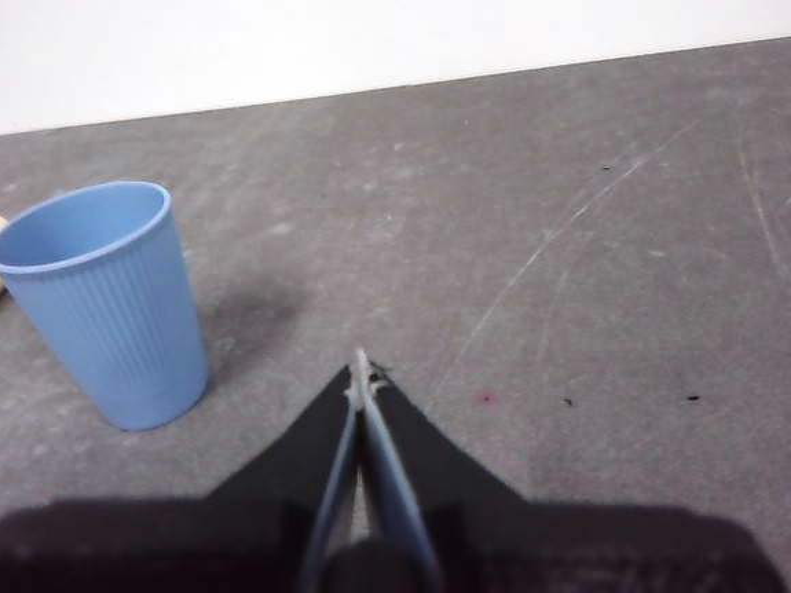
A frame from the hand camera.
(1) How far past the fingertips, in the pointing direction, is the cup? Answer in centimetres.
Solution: 12.1
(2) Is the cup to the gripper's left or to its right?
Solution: left
